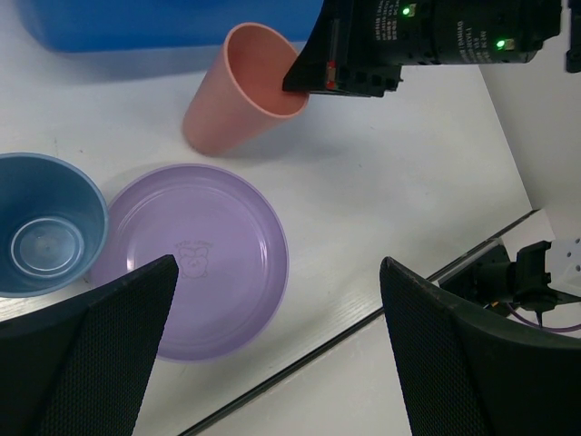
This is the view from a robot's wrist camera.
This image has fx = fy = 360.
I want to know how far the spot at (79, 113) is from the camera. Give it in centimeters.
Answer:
34.8
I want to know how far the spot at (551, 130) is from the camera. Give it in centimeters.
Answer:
68.8
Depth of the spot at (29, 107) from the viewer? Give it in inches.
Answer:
12.9
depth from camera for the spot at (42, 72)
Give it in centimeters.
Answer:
33.8
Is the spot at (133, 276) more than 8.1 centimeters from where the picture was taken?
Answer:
Yes
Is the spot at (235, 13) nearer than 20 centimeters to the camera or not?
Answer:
No
